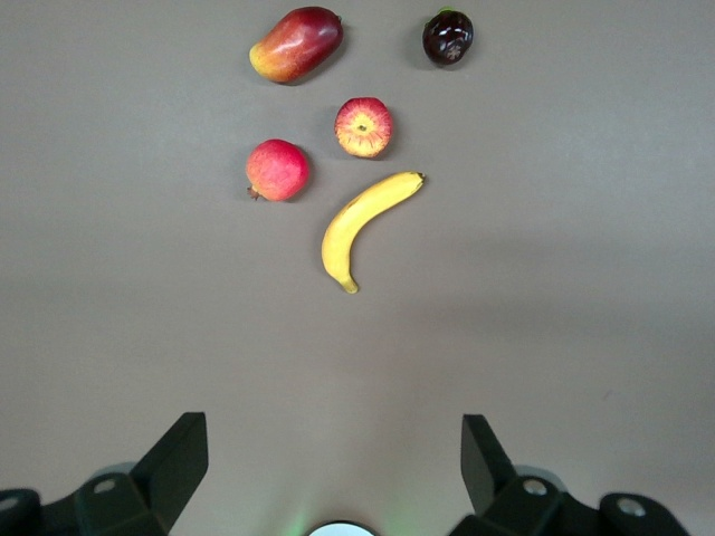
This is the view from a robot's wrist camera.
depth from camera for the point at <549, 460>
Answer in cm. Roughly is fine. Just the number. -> 68
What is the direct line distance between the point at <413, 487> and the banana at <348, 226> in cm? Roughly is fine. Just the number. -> 44
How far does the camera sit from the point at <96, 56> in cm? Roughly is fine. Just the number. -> 59
